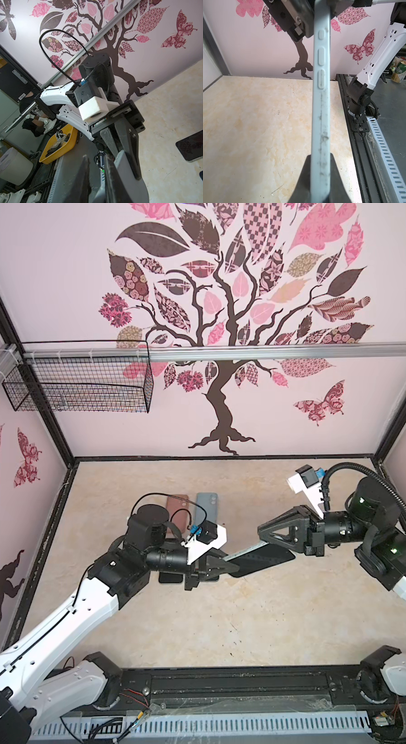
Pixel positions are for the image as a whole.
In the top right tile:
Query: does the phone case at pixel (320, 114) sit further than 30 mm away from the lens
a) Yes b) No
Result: a
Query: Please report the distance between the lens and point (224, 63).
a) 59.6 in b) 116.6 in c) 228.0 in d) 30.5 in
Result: d
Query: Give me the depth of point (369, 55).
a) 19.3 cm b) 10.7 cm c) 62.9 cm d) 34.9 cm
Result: c
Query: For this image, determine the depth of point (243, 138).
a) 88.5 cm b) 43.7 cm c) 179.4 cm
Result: b
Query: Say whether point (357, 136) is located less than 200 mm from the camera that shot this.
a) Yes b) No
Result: b
